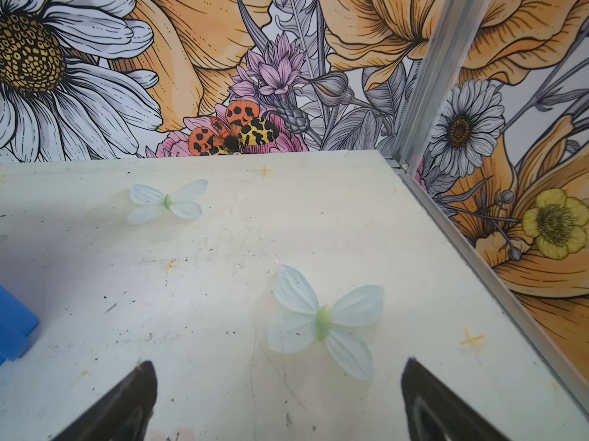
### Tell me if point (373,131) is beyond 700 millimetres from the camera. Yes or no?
no

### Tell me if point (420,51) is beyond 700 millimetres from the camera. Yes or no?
no

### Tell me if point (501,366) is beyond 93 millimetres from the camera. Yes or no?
yes

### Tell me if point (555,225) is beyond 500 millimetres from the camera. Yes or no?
no

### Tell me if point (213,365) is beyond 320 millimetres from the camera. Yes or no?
no

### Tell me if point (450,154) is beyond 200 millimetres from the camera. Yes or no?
yes

